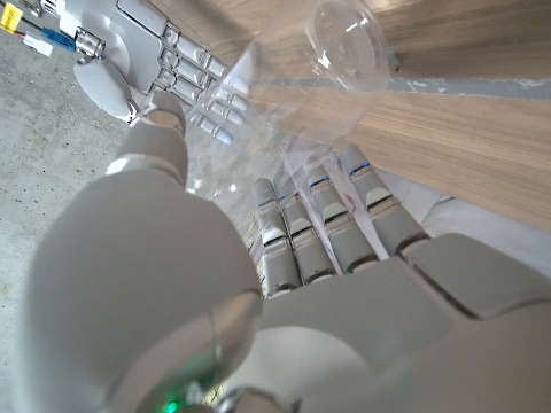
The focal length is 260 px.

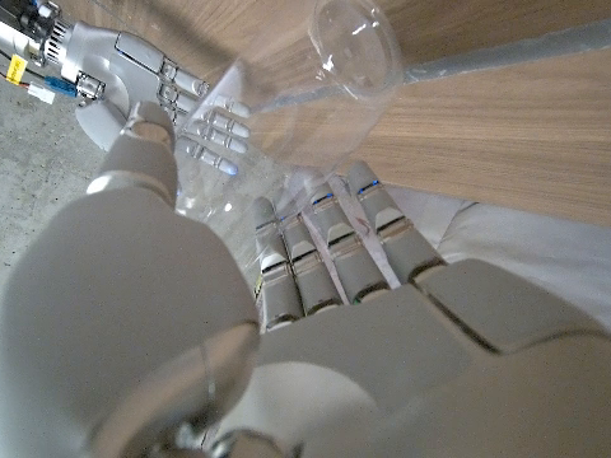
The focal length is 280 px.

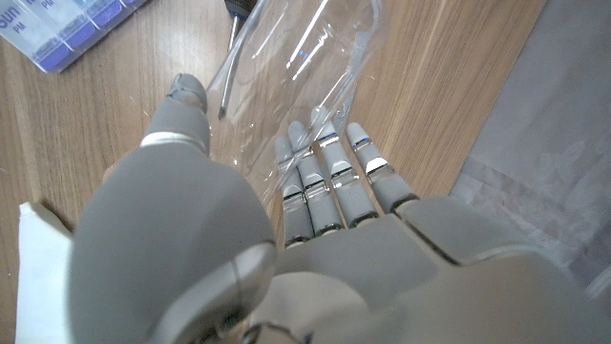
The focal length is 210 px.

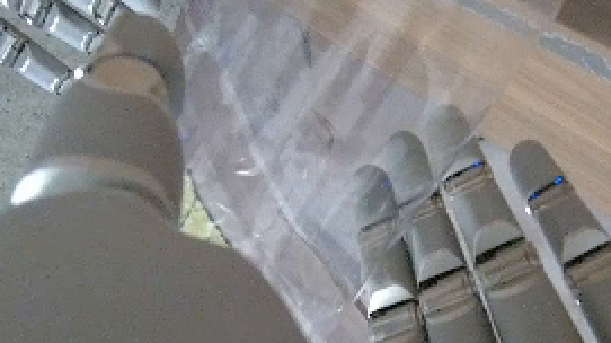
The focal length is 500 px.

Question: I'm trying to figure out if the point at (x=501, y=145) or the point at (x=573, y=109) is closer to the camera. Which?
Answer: the point at (x=573, y=109)

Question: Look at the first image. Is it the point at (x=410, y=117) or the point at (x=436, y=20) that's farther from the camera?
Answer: the point at (x=410, y=117)

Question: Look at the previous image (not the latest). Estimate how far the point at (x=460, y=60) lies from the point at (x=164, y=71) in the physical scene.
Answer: ~39.6 cm

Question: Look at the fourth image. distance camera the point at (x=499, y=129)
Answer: ~42.3 cm

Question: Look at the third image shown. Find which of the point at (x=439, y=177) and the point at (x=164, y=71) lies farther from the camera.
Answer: the point at (x=439, y=177)

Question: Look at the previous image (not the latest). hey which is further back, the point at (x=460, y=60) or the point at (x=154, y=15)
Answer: the point at (x=460, y=60)

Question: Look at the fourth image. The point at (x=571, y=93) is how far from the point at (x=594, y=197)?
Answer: ~18.2 cm

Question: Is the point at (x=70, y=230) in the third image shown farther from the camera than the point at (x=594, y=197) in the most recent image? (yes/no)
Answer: no

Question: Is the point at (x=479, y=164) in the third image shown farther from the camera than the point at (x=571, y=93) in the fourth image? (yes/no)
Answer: yes

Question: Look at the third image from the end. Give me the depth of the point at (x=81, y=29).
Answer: ~27.7 cm

